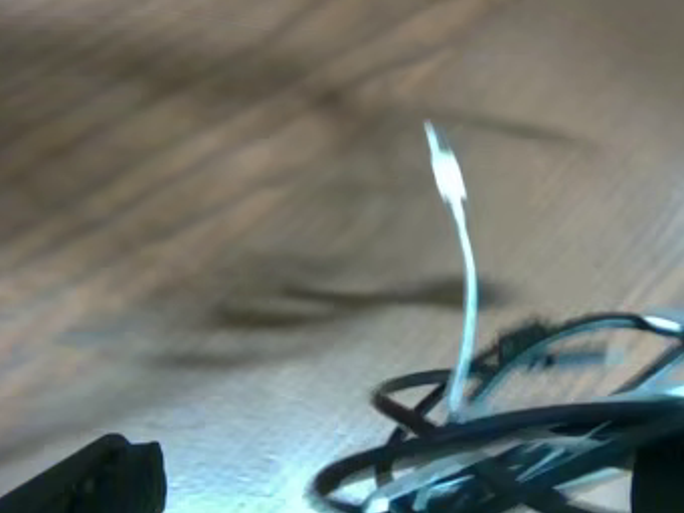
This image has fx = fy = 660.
Depth reading at pixel 584,308? Tell me briefly. 316 mm.
Need the closer of pixel 664,511 and pixel 435,383 to the camera. Answer in a sentence. That's pixel 664,511.
What's the straight distance from pixel 262,503 over to pixel 340,473? Tell me briefly. Estimated: 32 mm.
Which has the larger depth value, pixel 473,3 or pixel 340,473? Tell me briefly. Pixel 473,3, I'd say.
